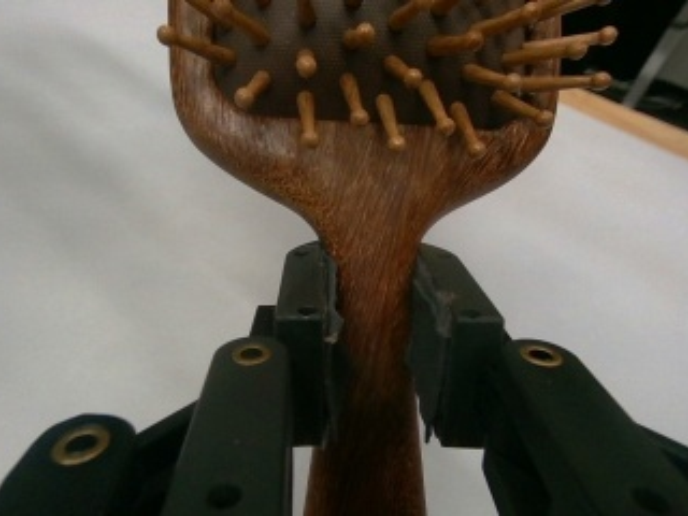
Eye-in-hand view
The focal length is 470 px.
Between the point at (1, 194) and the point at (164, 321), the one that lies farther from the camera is the point at (1, 194).
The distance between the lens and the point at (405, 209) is 8.7 cm.
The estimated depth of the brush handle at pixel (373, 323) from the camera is 8.7 cm.
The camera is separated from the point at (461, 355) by 7.2 cm.
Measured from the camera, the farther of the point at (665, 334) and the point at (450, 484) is the point at (665, 334).
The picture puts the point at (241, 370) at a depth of 6.5 cm.
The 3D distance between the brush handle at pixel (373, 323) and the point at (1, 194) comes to 25.2 cm.
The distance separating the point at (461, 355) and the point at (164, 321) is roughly 16.6 cm.
